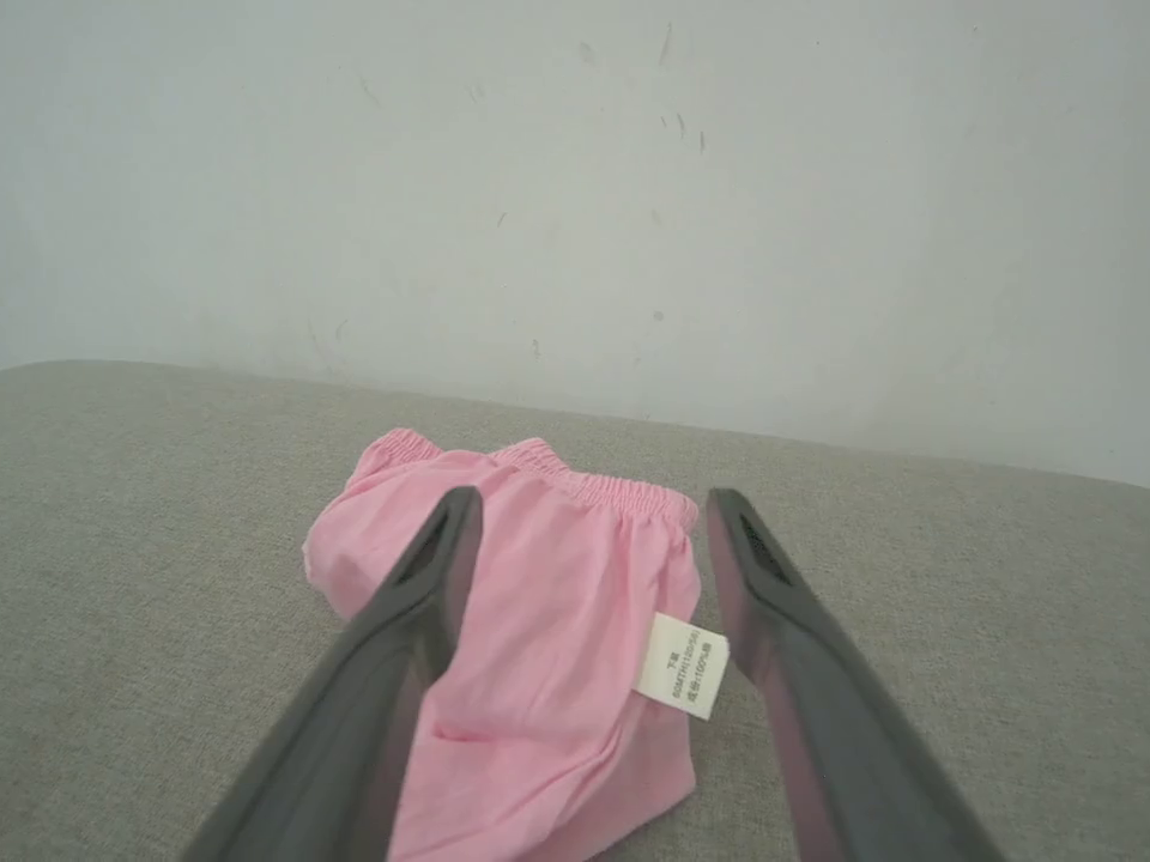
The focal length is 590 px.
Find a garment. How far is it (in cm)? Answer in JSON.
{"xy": [549, 758], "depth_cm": 17.5}
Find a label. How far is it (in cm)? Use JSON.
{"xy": [688, 650], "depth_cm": 18.4}
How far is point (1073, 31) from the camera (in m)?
0.384
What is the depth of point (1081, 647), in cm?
26.5
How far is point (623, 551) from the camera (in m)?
0.213
